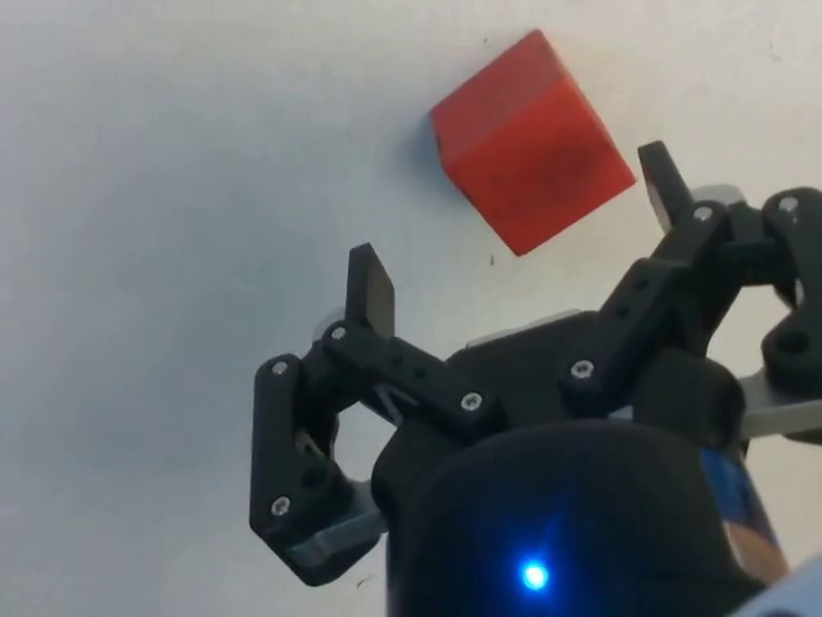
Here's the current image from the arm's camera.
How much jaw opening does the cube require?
50 millimetres, roughly.
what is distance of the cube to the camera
The depth is 255 millimetres.
